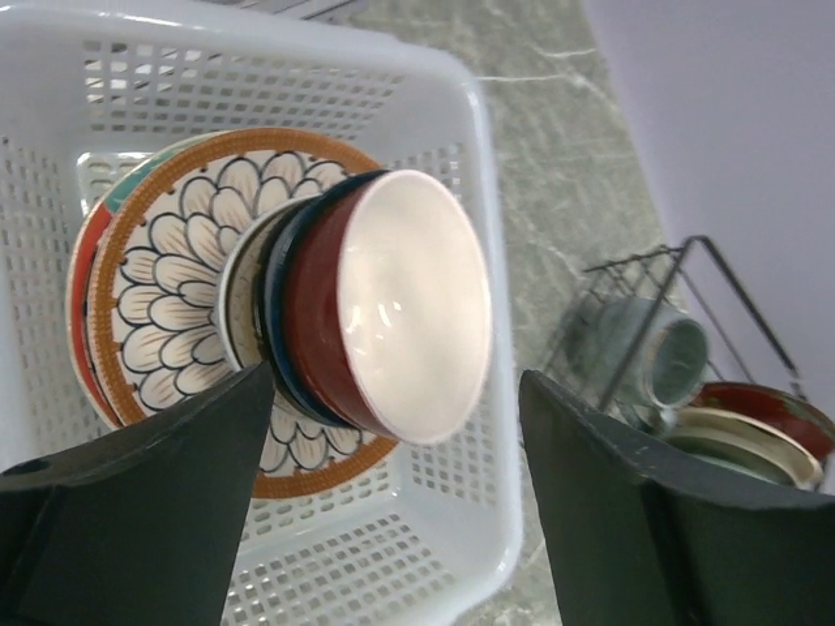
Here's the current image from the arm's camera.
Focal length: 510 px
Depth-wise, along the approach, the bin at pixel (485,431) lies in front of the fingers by 3.2 in.
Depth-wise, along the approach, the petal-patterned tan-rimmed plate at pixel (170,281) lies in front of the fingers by 4.1 in.
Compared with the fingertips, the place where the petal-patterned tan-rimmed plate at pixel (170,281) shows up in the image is higher.
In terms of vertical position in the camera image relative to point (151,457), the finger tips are further up.
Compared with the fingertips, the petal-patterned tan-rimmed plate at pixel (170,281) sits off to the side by 5.0 in left.
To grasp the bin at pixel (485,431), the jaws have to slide right.
